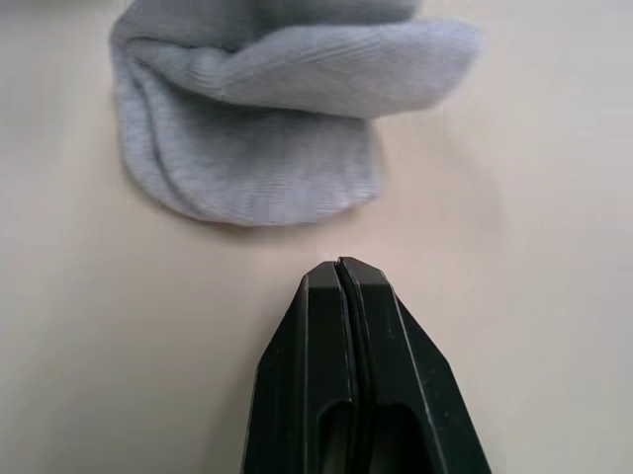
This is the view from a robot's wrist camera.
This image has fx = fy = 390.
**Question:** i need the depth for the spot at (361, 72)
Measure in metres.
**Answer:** 0.080 m.

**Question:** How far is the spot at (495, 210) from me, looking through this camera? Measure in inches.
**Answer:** 4.7 in.

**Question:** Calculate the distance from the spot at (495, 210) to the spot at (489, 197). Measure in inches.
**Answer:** 0.2 in.

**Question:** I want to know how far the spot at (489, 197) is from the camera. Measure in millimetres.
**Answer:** 119 mm.

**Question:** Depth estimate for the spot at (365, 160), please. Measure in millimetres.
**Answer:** 108 mm.

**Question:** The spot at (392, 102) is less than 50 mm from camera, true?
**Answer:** No.

